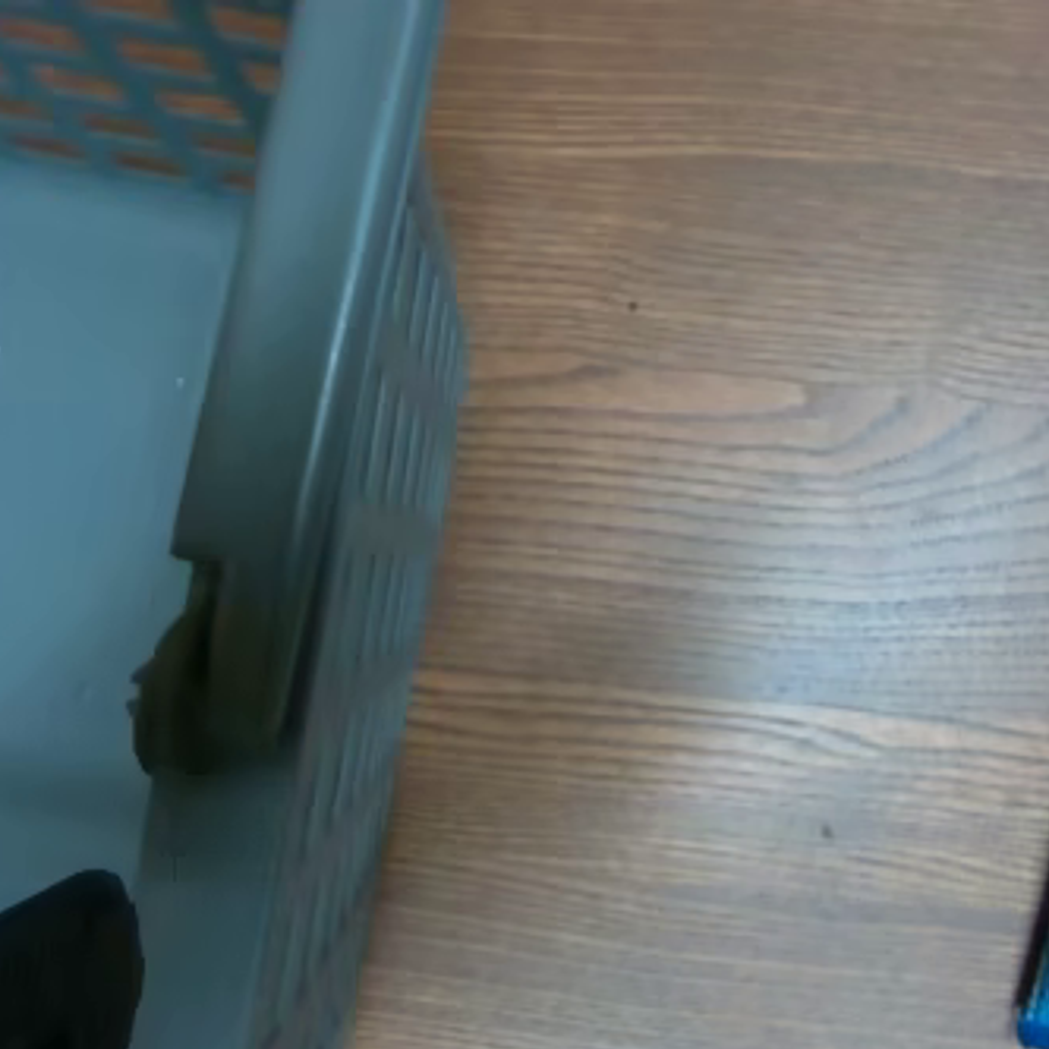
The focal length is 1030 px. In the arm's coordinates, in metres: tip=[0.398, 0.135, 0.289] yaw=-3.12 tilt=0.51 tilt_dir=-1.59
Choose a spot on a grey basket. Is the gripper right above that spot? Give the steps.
Grey basket: pixel (61, 329)
Where the gripper would land: (644, 699)
Error right in the picture ≈ -0.221 m
Error up in the picture ≈ 0.138 m
Picture right, in the arm's axes = (cos(yaw), sin(yaw)) = (cos(-3.12), sin(-3.12)) = (-1.000, -0.022)
Picture up, in the arm's axes = (-sin(yaw), cos(yaw)) = (0.022, -1.000)
Move = error right · picture right + error up · picture up = -0.221 · (-1.000, -0.022) + 0.138 · (0.022, -1.000) = (0.224, -0.133) m
Goal = tip + move = (0.398, 0.135) + (0.224, -0.133) = (0.622, 0.002) m
Distance to move = √(0.224² + (-0.133)²) = 0.261 m
Lined up (within 0.02 m)? 0.261 ≥ 0.02, so no
